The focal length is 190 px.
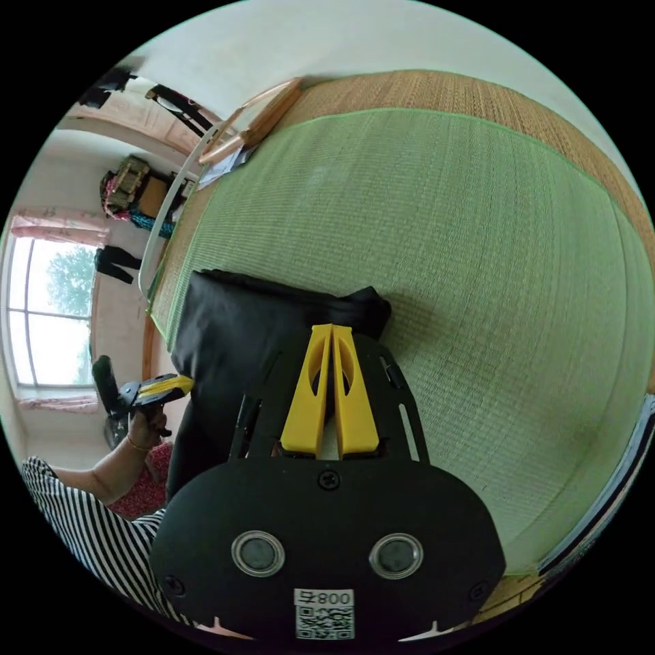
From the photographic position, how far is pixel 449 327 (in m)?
0.161

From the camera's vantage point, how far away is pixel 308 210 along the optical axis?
0.798ft

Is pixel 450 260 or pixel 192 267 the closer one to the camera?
pixel 450 260

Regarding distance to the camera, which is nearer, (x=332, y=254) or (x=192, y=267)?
(x=332, y=254)

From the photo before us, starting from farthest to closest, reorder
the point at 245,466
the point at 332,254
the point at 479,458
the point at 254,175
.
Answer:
the point at 254,175, the point at 332,254, the point at 479,458, the point at 245,466

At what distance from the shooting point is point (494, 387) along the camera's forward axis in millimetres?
137

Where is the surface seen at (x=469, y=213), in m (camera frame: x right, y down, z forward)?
(0.150, -0.129, 0.146)

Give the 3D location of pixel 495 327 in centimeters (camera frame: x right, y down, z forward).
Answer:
(15.7, -0.8, 14.0)

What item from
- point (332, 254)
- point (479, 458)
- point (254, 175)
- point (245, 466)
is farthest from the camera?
point (254, 175)

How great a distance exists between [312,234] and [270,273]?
0.085 m

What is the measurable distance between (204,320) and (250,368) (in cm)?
14.3

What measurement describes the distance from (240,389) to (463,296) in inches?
12.24

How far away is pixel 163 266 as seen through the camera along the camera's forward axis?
0.516 meters

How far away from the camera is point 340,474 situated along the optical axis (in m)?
0.046

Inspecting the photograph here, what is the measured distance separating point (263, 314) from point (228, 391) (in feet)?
0.478

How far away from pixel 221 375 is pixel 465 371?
0.337 m

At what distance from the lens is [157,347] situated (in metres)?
1.957

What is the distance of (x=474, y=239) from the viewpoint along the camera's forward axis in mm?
147

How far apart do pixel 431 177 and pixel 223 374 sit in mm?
406

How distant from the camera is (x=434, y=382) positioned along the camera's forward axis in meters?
0.166

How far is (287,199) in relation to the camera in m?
0.263

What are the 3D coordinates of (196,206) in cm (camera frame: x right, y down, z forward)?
(-43.2, -41.7, 44.5)

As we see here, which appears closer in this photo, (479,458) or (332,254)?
(479,458)
